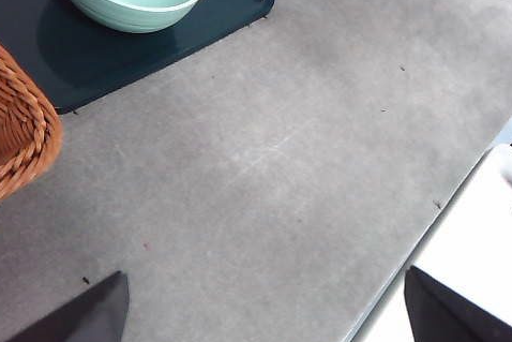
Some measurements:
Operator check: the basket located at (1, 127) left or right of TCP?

Left.

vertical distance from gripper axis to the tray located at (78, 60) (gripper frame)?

1.6 centimeters up.

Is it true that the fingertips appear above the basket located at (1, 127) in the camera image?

No.

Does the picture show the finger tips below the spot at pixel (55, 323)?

No.

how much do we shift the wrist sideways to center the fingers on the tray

14.5 centimeters to the left.

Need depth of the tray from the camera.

37.2 centimeters.

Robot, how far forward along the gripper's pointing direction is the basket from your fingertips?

17.5 centimeters.

